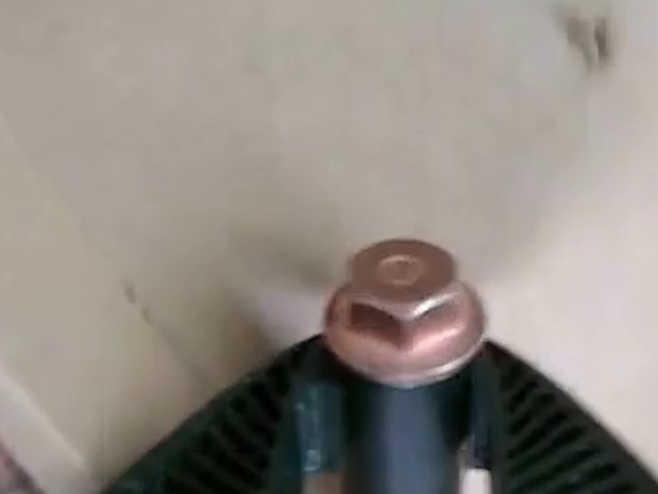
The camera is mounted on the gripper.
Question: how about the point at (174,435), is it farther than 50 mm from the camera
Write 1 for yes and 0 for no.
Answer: 1

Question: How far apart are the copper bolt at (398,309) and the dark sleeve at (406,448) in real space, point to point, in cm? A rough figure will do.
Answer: My estimate is 2 cm.

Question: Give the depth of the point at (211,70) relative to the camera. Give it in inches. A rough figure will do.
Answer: About 5 in.

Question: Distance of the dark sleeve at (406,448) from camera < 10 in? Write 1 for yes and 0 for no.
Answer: 1

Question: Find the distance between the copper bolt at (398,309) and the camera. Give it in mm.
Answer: Approximately 109 mm.

